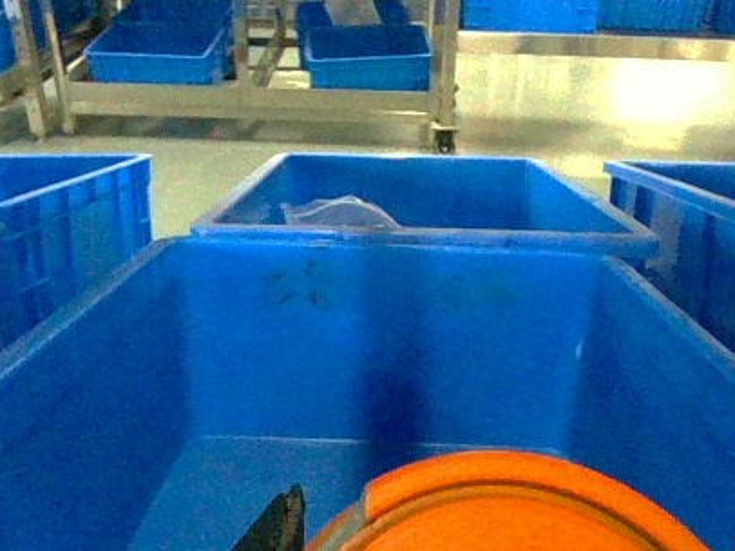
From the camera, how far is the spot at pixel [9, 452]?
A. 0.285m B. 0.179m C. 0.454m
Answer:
A. 0.285m
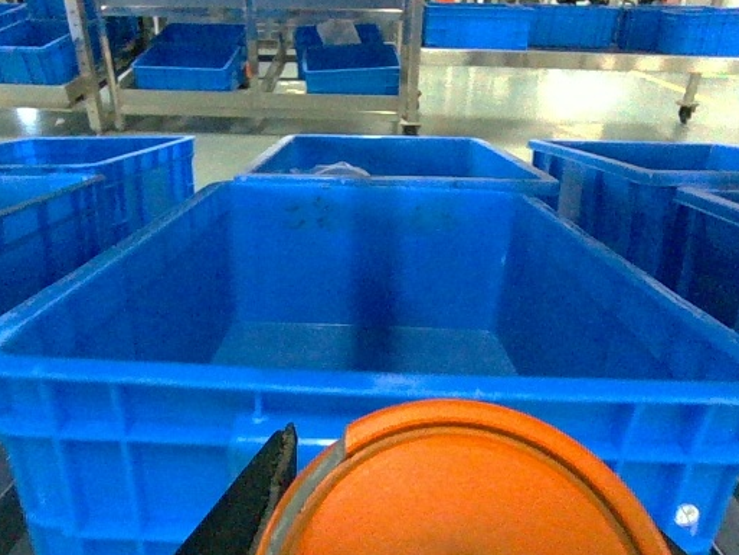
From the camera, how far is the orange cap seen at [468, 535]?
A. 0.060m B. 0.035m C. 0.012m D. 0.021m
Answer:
A. 0.060m
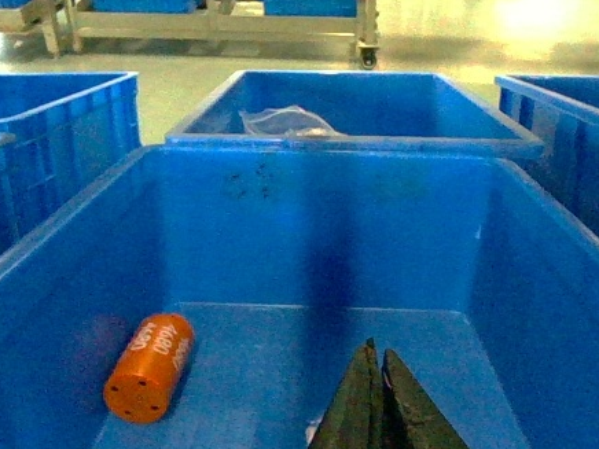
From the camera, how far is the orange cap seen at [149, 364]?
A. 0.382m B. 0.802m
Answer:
A. 0.382m
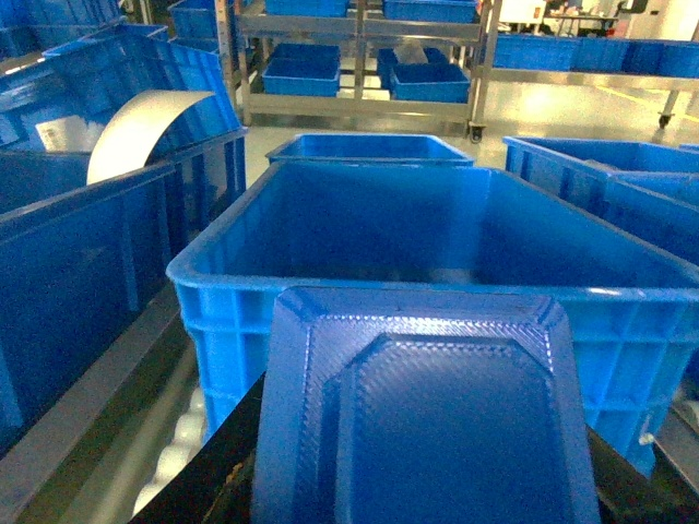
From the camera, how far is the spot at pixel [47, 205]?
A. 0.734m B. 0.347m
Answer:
B. 0.347m
